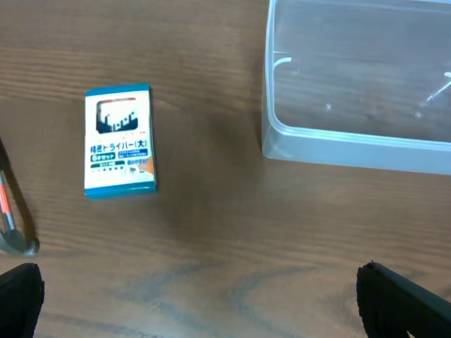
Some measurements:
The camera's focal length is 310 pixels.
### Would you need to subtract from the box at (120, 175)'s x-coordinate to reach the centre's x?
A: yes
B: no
B

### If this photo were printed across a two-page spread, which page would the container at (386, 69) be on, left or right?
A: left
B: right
B

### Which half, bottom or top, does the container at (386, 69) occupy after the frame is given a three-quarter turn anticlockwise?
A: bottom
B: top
A

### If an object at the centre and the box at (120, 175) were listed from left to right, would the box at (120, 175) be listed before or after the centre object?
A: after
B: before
B

